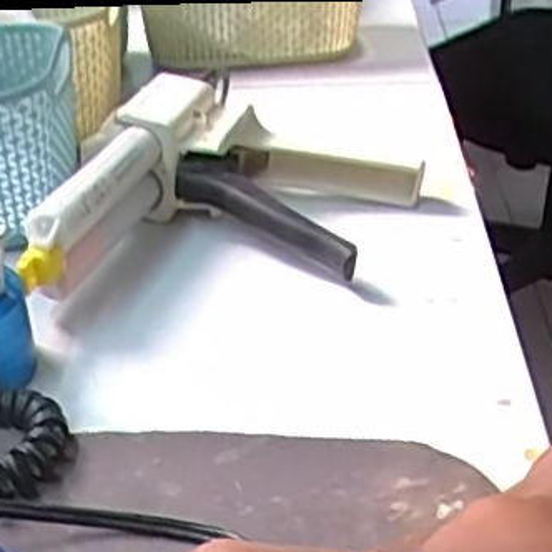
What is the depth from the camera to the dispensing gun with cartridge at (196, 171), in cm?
43.3
